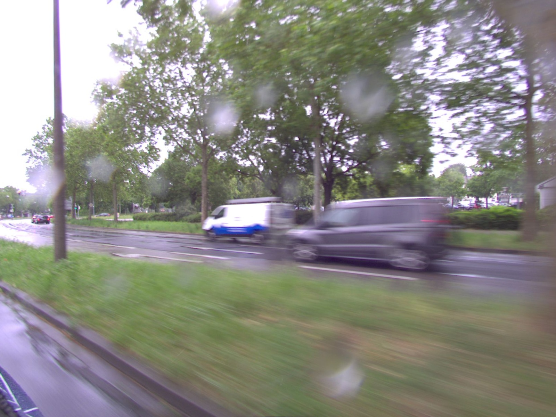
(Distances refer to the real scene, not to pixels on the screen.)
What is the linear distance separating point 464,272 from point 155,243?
1479 centimetres

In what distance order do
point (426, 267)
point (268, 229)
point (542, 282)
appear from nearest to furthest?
point (542, 282)
point (426, 267)
point (268, 229)

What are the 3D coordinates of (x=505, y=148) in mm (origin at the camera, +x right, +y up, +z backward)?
(11942, 3076, -18166)

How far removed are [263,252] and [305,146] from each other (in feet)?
52.1

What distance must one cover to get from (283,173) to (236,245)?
15903 mm

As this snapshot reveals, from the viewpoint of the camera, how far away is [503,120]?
56.3 feet

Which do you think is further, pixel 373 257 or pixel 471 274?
pixel 373 257

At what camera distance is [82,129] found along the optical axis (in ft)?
122

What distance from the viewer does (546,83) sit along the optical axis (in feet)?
9.91

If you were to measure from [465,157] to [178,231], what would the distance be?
2092 cm

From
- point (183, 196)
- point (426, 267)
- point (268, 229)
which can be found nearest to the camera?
point (426, 267)

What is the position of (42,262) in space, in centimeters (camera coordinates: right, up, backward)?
(-580, -129, -853)

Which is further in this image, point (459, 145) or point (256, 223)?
point (459, 145)

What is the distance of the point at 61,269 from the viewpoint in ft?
28.6

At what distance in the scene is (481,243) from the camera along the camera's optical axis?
7.41 metres

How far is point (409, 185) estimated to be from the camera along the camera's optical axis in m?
23.3

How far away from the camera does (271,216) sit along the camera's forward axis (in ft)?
51.6

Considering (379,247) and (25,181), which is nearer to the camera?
(379,247)

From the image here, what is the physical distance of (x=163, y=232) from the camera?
92.1ft

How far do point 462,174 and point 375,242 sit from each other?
262ft

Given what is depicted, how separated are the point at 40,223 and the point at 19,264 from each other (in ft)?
188

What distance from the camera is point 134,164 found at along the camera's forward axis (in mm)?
41460

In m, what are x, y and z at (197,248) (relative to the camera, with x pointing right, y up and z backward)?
(-3.61, -1.73, -15.52)
